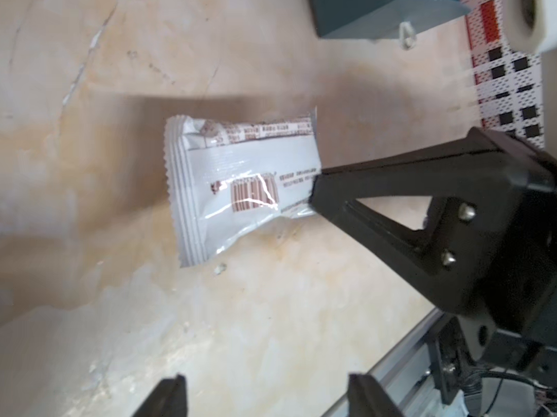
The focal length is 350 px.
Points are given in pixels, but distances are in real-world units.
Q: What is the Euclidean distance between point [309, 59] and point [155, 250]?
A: 7.1 inches.
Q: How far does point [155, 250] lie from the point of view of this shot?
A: 6.2 inches.
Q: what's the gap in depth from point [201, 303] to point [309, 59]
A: 3.5 inches.
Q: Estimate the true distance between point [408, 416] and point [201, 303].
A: 9.4 inches.
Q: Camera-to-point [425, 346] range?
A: 13.8 inches.
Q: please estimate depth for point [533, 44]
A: 4.8 inches.
